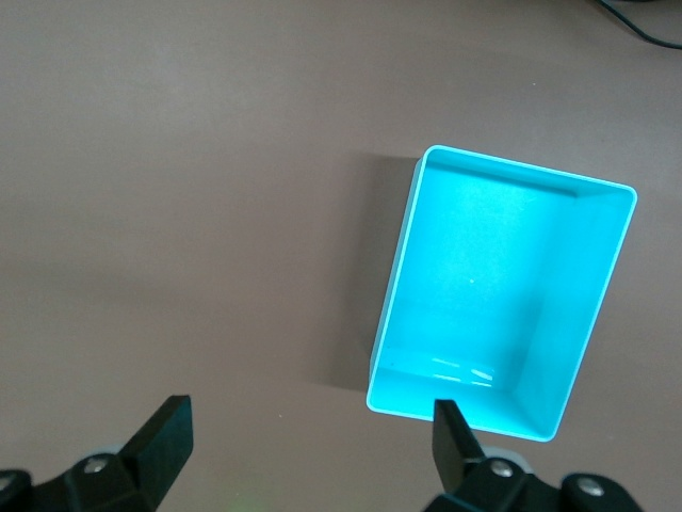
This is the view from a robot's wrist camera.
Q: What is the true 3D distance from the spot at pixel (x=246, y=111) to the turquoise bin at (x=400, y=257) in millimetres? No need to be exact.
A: ~274 mm
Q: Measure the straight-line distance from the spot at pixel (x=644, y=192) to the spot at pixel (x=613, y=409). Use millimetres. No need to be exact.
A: ~320 mm
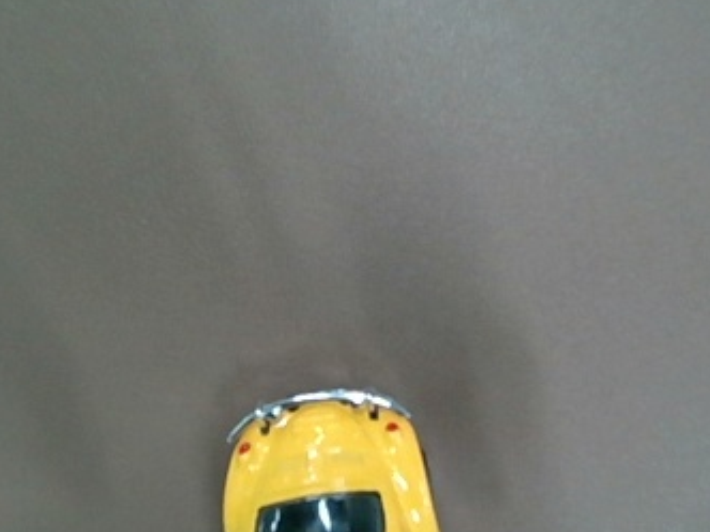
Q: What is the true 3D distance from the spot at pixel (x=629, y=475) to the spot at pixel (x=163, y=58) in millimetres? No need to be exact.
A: ~146 mm
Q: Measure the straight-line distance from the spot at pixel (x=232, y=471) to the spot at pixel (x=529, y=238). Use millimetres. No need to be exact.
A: ~85 mm
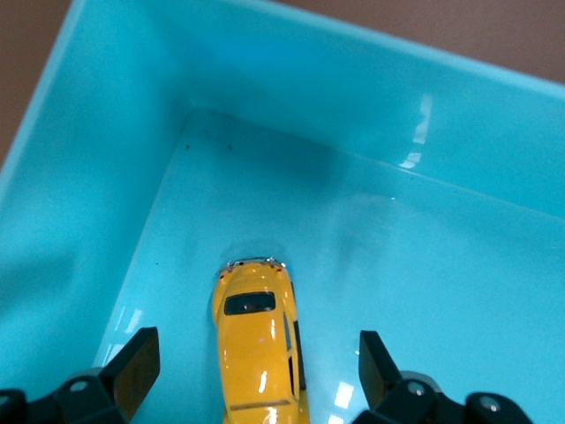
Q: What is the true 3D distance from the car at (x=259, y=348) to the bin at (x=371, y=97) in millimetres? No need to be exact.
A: ~133 mm
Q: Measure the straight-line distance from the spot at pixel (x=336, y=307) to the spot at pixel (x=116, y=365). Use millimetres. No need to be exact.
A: ~126 mm
